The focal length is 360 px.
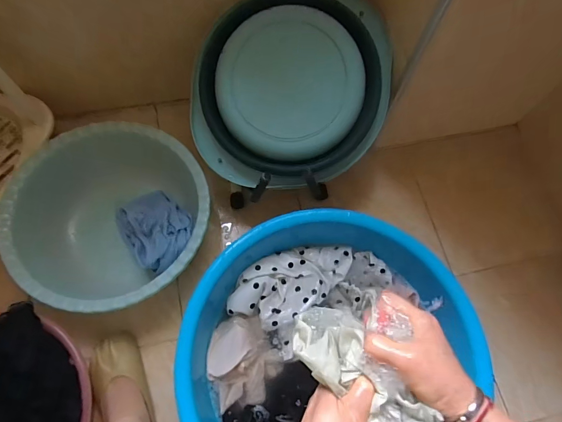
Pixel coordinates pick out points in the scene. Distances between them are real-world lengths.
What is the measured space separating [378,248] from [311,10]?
1.502ft

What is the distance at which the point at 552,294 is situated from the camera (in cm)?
77.4

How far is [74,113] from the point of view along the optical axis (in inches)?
34.86

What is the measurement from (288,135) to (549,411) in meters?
0.738

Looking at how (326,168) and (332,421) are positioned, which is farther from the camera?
(326,168)

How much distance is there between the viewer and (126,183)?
794mm

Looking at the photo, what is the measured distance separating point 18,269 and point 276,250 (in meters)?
0.456

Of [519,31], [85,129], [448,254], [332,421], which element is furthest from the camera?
[448,254]

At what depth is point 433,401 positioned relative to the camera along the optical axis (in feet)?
0.968

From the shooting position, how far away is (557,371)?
0.726m

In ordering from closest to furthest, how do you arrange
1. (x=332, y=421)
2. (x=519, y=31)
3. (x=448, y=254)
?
(x=332, y=421), (x=519, y=31), (x=448, y=254)

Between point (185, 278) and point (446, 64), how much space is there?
0.682 m

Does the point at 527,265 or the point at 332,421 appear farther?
the point at 527,265

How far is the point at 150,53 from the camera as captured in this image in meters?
0.788

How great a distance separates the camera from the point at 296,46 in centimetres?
64.6

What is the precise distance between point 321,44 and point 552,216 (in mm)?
692

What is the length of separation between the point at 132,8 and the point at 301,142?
0.432m

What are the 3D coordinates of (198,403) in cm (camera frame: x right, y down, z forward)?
(-13.8, 32.1, 59.4)

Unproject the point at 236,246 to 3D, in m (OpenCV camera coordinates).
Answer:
(-0.078, 0.063, 0.623)

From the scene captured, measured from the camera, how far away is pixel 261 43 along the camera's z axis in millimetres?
643

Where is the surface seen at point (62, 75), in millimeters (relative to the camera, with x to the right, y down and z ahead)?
(-484, -299, 787)

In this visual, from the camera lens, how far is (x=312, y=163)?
677 millimetres

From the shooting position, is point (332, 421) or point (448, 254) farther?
point (448, 254)
